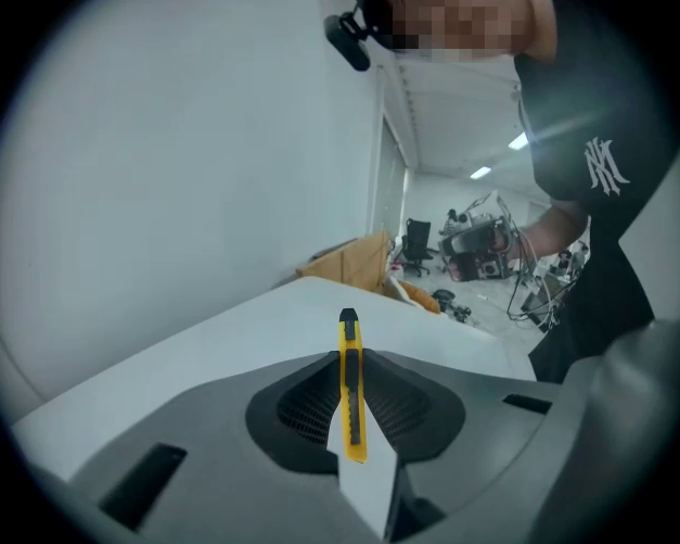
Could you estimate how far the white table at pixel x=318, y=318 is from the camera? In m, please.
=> It's roughly 0.330 m from the lens.
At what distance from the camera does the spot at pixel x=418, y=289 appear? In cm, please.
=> I'd say 179.6 cm.
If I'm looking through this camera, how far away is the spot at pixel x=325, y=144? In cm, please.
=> Roughly 69.2 cm.
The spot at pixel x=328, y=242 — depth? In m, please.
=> I'd estimate 0.948 m.
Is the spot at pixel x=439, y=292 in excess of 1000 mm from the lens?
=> Yes
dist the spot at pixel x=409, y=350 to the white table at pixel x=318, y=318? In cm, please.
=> Estimated: 18.5 cm.
